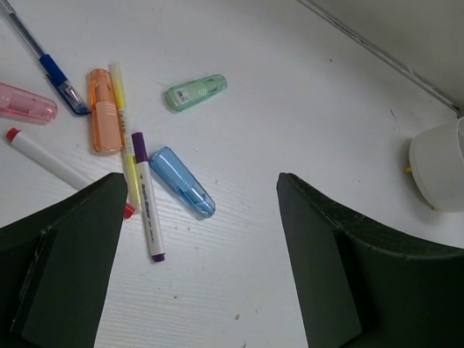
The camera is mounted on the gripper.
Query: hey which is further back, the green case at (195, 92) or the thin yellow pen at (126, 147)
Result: It would be the green case.
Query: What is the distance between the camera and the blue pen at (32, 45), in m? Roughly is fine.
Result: About 0.31 metres.
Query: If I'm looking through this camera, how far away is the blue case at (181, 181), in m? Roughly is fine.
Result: That's 0.34 metres.
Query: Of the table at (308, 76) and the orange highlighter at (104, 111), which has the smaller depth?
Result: The orange highlighter, I think.
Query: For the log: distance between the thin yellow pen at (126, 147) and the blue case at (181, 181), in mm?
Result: Around 62 millimetres, point to point.
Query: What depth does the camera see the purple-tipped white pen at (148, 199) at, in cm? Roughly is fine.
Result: Looks like 32 centimetres.
